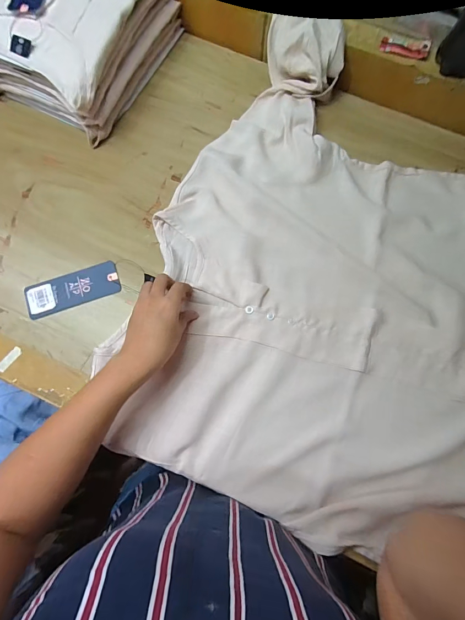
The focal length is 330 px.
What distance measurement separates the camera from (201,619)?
6.98 inches

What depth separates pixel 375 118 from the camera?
53.4 centimetres

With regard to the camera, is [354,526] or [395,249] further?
[395,249]

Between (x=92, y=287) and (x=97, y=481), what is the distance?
0.968 m

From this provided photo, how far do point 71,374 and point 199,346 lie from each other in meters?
0.161

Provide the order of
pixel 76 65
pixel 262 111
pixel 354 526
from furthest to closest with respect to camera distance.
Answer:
pixel 262 111 > pixel 76 65 > pixel 354 526

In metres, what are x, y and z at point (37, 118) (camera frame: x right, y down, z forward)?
(-0.300, -0.295, 0.511)

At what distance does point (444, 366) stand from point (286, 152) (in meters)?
0.365

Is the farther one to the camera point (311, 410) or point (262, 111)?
point (262, 111)

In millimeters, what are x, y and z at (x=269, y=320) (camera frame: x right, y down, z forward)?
(47, 14, 427)

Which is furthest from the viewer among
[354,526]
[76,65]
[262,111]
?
[262,111]

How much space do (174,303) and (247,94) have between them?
14.92 inches

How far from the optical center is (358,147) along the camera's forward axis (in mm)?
519

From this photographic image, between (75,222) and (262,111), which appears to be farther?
(262,111)

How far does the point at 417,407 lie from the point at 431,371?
5.0 cm

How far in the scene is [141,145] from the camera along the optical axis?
50.4 cm

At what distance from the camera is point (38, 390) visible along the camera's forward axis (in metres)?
0.402

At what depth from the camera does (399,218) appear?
47.6 cm

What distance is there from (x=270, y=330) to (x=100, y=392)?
0.210 m

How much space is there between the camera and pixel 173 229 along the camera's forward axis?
464 mm

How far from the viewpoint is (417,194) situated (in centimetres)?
48.4

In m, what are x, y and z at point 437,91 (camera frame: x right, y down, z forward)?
(0.298, -0.318, 0.483)

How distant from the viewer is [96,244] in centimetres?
45.3
